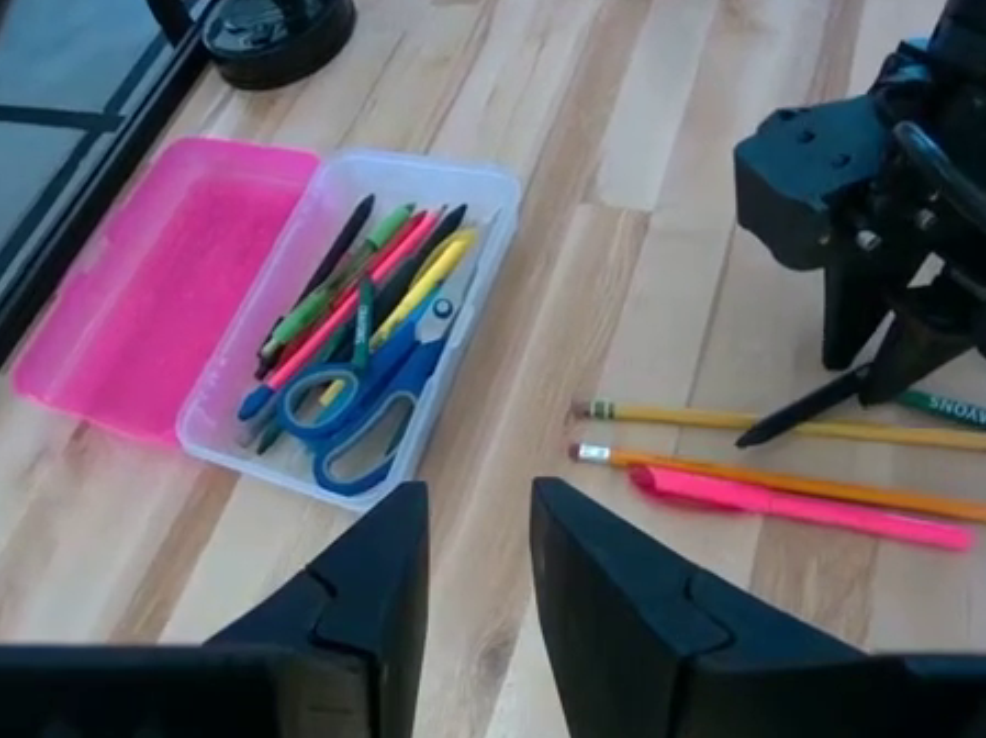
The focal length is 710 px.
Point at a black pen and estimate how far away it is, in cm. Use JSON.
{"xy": [844, 385], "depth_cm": 33.3}
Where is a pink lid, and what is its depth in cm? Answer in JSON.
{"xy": [161, 275], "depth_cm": 49.5}
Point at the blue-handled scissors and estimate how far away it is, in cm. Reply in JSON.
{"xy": [385, 387], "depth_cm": 38.3}
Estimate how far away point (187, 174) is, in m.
0.518
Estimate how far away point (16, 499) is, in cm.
44.1
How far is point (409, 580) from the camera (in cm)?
7.6
